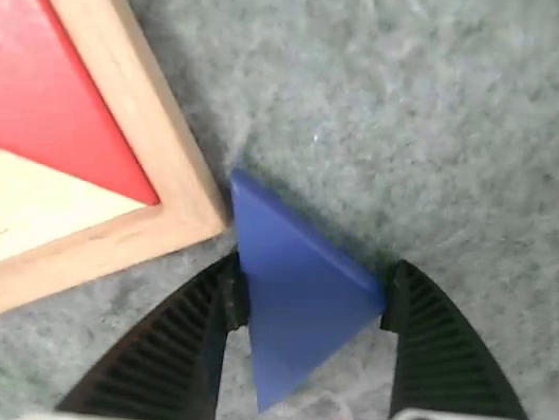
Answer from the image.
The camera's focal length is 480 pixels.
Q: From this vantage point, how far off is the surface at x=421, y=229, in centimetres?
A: 11.5 cm
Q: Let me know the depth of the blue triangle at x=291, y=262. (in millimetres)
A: 109 mm
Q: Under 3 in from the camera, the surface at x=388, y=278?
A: no
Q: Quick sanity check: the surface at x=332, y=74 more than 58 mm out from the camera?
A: yes
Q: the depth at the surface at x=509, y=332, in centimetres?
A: 12.8 cm
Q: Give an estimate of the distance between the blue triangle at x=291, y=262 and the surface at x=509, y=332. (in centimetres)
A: 6.6 cm
